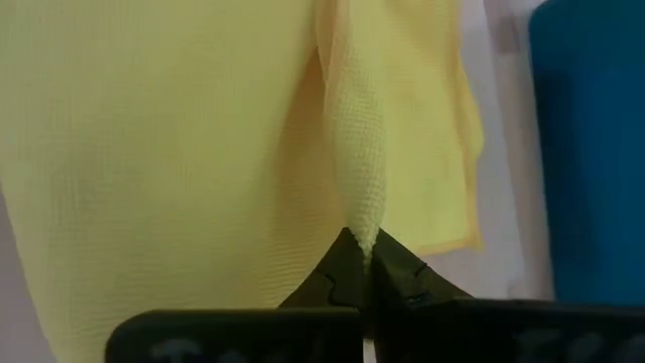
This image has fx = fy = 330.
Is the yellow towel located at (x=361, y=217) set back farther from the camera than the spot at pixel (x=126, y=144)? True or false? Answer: False
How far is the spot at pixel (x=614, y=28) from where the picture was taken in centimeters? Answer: 18.8 cm
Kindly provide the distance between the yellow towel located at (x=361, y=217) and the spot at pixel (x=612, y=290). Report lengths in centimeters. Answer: 21.1 cm
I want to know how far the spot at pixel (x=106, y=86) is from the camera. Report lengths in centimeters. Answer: 12.1 cm
